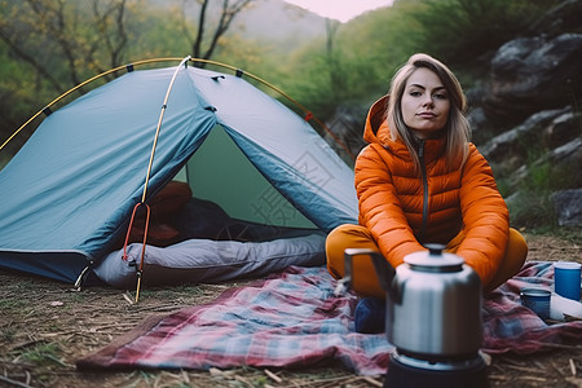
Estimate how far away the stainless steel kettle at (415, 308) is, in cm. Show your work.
Endpoints: (346, 276), (478, 276)
Actual size ≈ 30.8 cm
Size in the image = 478 - 346 = 132 px
Focal length ≈ 590 px
Depth = focal length × actual size / size in the image = 590 × 30.8 / 132 = 137.7 cm
